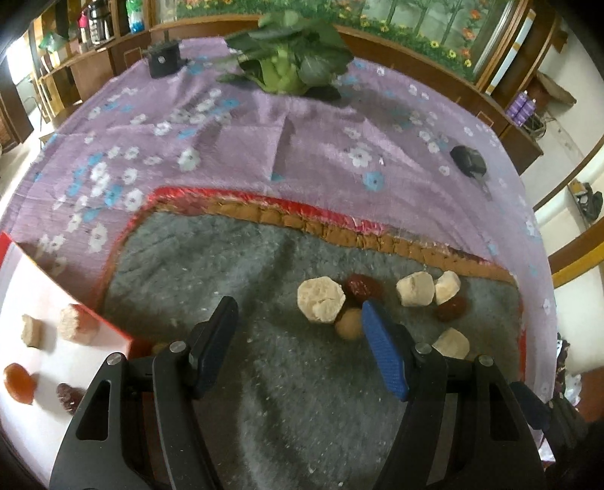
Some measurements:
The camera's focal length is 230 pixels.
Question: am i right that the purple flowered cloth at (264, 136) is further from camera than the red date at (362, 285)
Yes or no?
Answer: Yes

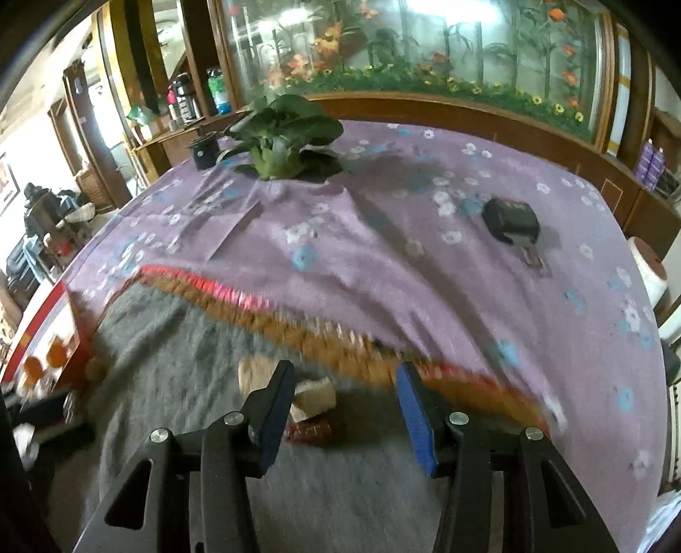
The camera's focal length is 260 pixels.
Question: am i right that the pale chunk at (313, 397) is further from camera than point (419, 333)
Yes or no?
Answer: No

